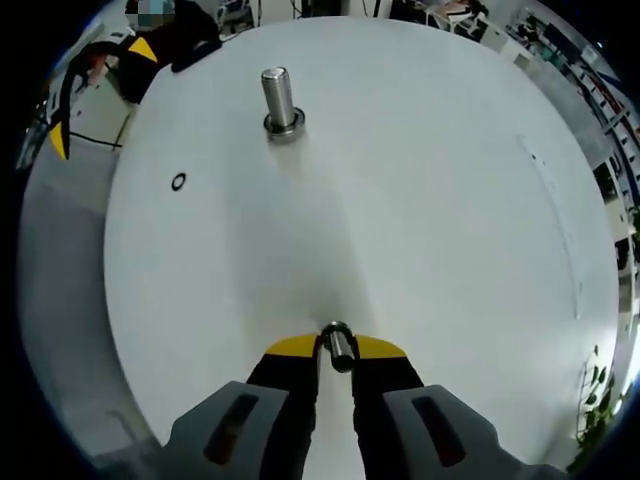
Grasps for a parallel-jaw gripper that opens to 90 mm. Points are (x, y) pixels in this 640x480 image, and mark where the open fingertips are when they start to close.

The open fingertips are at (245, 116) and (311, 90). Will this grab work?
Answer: Yes

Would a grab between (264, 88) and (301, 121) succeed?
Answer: Yes

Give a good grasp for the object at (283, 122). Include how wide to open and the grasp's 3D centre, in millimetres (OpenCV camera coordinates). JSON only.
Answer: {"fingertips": [[259, 89], [309, 119]], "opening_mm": 65, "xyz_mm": [-34, -109, 132]}

